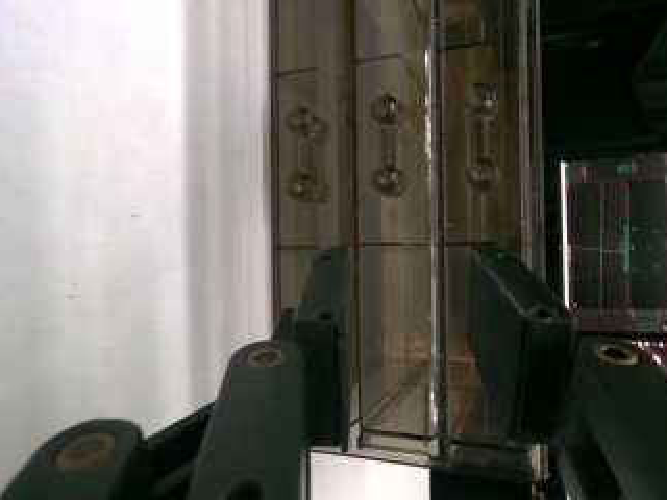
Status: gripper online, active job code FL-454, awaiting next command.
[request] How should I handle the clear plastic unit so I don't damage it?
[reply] Handle it gently and avoid knocking or forcing it, since clear plastic can scratch or crack.
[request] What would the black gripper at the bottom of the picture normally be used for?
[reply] It is normally used to grasp and hold objects between its two fingers.
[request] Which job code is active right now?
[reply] FL-454
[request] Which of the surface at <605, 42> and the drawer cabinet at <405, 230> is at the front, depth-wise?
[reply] drawer cabinet at <405, 230>
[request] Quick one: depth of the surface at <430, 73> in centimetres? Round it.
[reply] 16
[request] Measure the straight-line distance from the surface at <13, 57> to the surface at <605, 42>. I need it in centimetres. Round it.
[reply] 190
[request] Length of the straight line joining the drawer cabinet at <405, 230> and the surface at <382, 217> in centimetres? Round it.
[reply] 1
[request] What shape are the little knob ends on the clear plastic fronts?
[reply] They are round, like small balls or domes.
